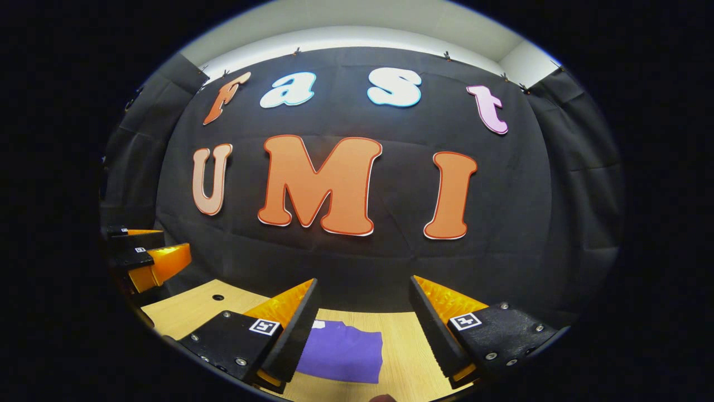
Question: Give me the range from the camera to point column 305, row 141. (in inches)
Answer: 18

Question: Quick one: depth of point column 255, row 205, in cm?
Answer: 50

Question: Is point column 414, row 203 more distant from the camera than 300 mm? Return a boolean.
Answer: true

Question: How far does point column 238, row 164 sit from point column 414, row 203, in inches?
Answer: 23

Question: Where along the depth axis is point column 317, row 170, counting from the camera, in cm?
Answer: 47

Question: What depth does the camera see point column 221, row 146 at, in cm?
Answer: 48

